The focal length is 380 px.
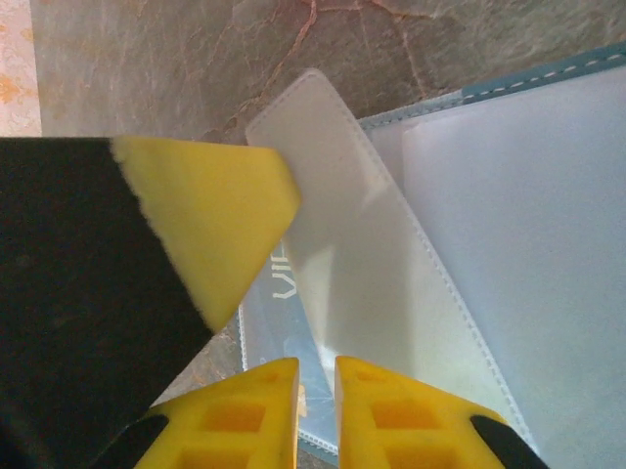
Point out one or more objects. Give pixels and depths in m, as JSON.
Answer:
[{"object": "raised sleeve", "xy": [352, 225], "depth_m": 0.102}, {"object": "pale lettered card", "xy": [279, 293], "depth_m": 0.131}]

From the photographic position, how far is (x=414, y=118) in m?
0.10

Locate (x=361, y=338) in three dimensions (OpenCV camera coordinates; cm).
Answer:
(1.2, 3.0, 10.5)

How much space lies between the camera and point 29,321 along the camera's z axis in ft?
0.18

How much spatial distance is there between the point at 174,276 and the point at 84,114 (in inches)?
12.11

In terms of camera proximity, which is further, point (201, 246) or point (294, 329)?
point (294, 329)

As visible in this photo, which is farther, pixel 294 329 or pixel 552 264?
pixel 294 329

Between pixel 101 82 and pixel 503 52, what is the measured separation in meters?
0.28

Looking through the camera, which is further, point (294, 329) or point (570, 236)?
point (294, 329)

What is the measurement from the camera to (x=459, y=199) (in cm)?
8.6

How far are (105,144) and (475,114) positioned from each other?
0.07 m

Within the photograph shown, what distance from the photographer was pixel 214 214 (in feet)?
0.22

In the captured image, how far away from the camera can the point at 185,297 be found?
2.48 inches

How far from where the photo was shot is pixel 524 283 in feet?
0.26

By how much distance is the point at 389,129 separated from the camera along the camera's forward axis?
100 millimetres

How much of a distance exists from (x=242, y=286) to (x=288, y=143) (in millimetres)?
68

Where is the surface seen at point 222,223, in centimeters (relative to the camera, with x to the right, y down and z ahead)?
(-1.7, -0.1, 6.9)

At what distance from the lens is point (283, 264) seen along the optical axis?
0.419 ft
